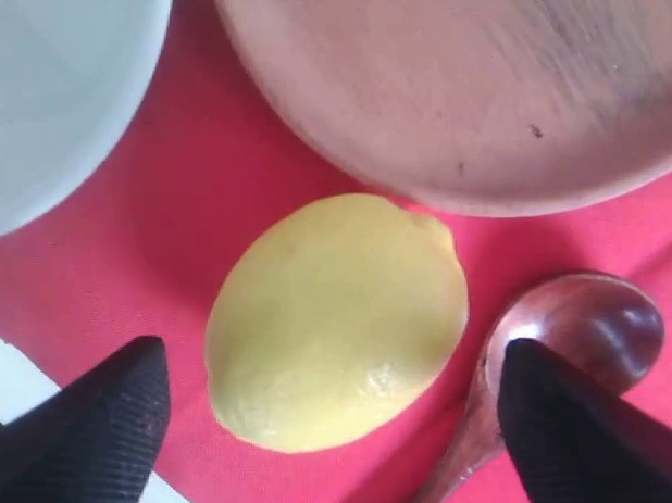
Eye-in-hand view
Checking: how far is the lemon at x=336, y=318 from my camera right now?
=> Maybe 0.116 metres.
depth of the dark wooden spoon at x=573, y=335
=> Roughly 0.148 metres.
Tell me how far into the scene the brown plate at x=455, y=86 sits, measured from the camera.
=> It's roughly 0.141 metres from the lens.
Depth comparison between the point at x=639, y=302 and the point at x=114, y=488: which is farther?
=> The point at x=639, y=302, it's more distant.
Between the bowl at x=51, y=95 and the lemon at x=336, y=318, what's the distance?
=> Roughly 0.102 metres.
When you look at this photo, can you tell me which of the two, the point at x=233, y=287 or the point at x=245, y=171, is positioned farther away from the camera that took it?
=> The point at x=245, y=171 is more distant.
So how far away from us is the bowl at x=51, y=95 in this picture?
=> 0.146 metres, roughly.
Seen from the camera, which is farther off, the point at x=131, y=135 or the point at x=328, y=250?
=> Farther: the point at x=131, y=135
